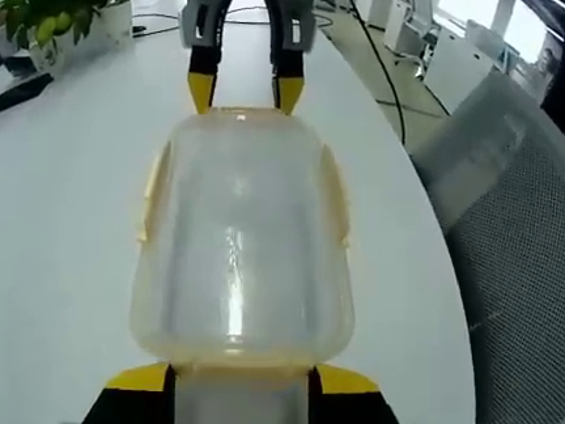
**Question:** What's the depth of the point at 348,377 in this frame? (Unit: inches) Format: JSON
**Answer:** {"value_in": 3.5}

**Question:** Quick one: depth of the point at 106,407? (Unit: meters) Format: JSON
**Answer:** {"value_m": 0.056}

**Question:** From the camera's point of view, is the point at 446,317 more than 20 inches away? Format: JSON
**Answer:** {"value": false}

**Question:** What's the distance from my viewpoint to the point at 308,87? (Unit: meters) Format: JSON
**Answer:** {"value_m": 0.393}

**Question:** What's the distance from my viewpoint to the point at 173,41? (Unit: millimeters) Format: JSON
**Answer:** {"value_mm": 488}

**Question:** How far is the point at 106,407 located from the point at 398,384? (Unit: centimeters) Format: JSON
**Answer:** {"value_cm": 19.4}

